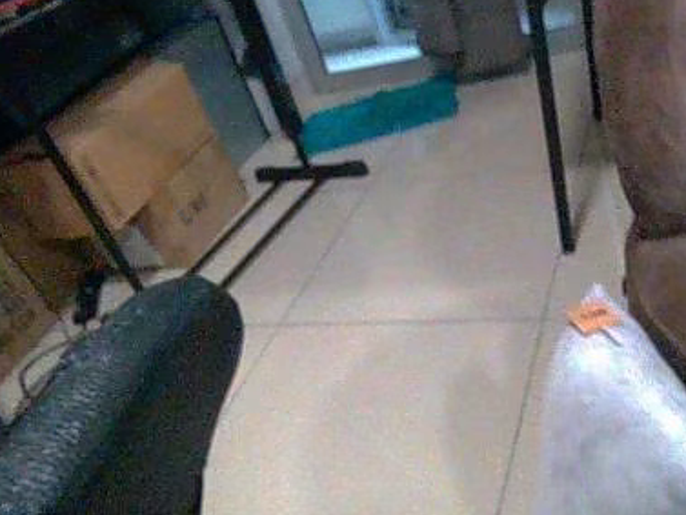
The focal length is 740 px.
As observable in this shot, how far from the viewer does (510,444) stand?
1.047 m

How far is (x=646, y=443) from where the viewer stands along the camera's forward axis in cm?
56.2

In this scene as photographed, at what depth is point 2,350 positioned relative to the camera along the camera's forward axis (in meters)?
1.653

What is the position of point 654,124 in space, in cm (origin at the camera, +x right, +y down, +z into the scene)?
(29.5, -12.6, 67.8)

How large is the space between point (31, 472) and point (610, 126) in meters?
0.723

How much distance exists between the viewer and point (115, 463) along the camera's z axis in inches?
2.61

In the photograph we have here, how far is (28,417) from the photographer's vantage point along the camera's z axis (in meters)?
0.068

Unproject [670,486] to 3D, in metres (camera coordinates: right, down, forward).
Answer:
(0.250, 0.175, 0.542)

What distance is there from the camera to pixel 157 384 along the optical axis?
0.073 metres

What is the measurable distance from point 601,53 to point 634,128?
8.1 centimetres

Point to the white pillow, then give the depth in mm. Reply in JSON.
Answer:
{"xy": [623, 494], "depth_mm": 585}

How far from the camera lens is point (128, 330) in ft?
0.263

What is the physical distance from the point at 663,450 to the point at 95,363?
56.3cm

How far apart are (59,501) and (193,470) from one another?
0.080 ft

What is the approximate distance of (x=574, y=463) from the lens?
2.118 ft
